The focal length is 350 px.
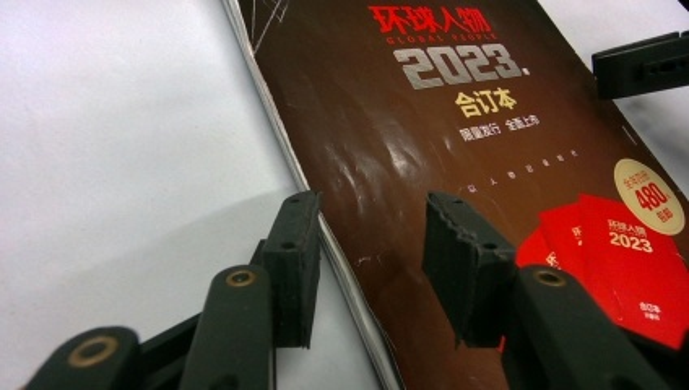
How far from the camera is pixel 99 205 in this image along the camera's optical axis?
93 mm

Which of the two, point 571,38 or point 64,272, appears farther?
point 571,38

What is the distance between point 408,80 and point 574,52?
156 millimetres

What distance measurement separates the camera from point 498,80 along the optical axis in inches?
7.05

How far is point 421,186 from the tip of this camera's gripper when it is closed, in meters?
0.02

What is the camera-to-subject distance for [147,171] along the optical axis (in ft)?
0.33

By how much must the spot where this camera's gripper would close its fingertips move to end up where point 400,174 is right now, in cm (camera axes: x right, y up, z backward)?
(0.9, 1.4, -0.2)

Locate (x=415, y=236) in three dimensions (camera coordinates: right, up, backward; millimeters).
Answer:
(21, -12, -105)

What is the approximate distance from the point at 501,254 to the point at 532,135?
126 mm

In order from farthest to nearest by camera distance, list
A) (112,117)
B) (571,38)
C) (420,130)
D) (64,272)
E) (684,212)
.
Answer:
(571,38), (684,212), (420,130), (112,117), (64,272)

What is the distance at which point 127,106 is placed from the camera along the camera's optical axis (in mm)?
107

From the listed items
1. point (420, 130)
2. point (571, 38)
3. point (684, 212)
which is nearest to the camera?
point (420, 130)

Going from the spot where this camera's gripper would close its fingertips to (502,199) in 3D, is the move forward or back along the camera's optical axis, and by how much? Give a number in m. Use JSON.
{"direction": "forward", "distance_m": 0.025}

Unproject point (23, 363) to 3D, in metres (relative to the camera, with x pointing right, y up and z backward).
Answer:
(-0.068, -0.036, -0.075)

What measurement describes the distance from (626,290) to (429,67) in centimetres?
12.7

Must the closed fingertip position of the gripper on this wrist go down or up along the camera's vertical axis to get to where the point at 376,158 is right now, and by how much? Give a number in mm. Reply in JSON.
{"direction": "up", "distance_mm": 19}

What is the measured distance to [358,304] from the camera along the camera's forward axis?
0.10 m

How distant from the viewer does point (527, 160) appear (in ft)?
0.53

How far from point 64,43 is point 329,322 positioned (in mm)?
118

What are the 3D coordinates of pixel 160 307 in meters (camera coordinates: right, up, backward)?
(-0.046, -0.028, -0.088)

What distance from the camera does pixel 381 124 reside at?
0.12 m

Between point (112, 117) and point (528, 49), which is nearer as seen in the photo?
point (112, 117)

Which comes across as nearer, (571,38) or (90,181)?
(90,181)

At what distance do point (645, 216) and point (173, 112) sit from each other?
0.732ft

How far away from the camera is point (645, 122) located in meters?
0.23

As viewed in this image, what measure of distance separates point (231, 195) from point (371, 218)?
4.3 centimetres

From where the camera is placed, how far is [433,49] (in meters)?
0.17
